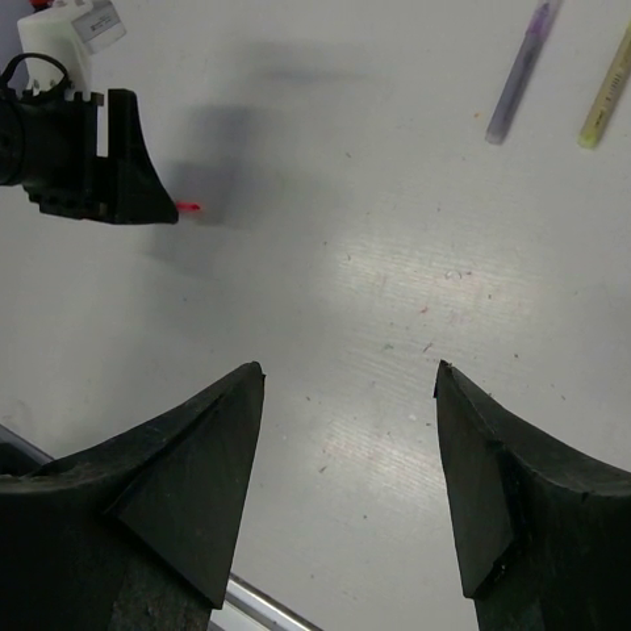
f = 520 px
(1) 0.2 m forward along the gripper axis — would that still leave it short of the yellow pen?
Solution: yep
(2) How far left/right must the TCP travel to sit in line with the yellow pen? Use a full sentence.
Solution: The left-right offset of the yellow pen with respect to the end effector is 0.161 m right.
